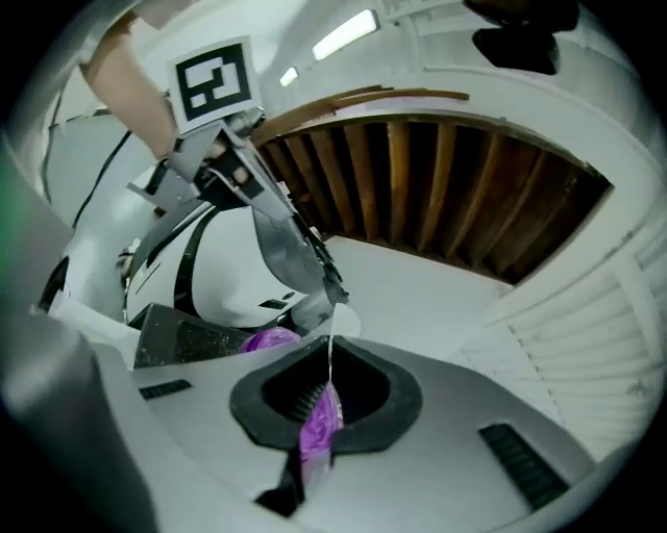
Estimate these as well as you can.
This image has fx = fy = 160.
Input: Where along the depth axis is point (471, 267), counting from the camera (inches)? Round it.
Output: It's about 48 in away.
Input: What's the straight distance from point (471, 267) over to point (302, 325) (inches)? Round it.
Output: approx 64 in
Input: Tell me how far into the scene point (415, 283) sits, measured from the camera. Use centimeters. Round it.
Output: Close to 141 cm.
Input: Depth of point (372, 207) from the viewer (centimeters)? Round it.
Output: It's roughly 139 cm from the lens.
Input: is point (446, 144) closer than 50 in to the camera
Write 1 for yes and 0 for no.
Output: 1
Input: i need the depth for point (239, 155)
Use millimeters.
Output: The depth is 111 mm.
